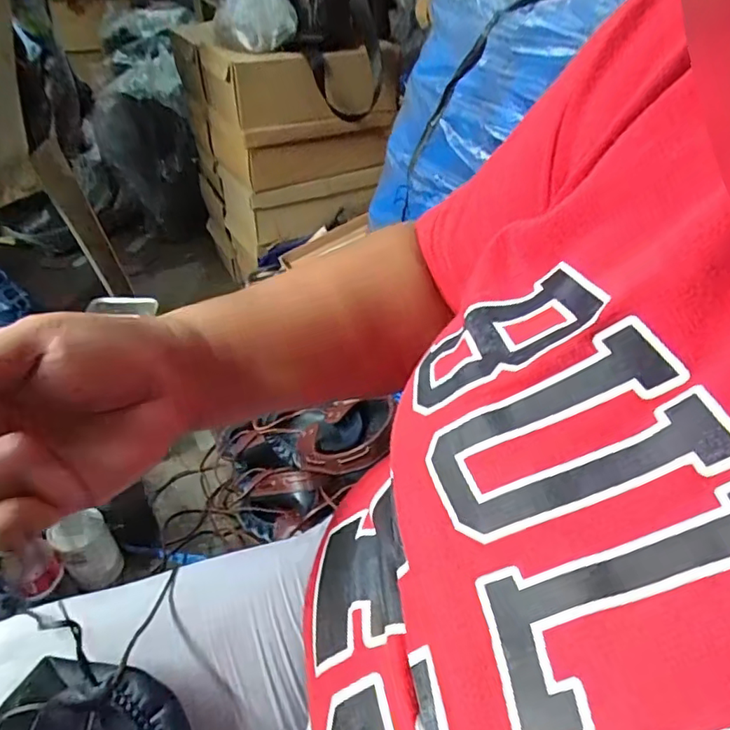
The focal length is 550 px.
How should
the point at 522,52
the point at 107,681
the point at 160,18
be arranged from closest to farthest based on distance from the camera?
the point at 107,681
the point at 522,52
the point at 160,18

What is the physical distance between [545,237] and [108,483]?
0.213 m

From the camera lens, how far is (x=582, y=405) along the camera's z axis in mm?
167

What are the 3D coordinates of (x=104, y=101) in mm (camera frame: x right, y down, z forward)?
(-588, -592, 1292)

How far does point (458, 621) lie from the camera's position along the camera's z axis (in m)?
0.163

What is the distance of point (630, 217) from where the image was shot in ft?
0.591

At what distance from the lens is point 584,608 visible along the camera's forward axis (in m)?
0.145

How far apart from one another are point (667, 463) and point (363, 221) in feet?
3.474

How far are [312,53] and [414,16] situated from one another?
0.211 meters

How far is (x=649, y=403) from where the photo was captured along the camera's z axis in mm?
157

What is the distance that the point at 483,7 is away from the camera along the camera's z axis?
59.0cm

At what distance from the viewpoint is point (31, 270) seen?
53.82 inches

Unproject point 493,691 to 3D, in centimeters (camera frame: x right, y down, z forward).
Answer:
(3.5, 8.8, 14.5)

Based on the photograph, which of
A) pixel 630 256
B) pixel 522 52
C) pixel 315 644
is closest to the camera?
pixel 630 256

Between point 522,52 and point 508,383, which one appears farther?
point 522,52

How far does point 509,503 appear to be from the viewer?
16.7cm

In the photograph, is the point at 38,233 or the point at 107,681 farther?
the point at 38,233

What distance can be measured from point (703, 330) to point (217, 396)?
21.4 centimetres

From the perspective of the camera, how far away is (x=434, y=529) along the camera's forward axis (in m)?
0.182

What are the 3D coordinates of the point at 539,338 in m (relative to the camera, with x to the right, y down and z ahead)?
(0.059, -0.009, 0.187)

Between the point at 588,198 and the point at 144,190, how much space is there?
132.5cm

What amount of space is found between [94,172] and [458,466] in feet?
5.174

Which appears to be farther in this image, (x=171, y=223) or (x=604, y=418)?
(x=171, y=223)
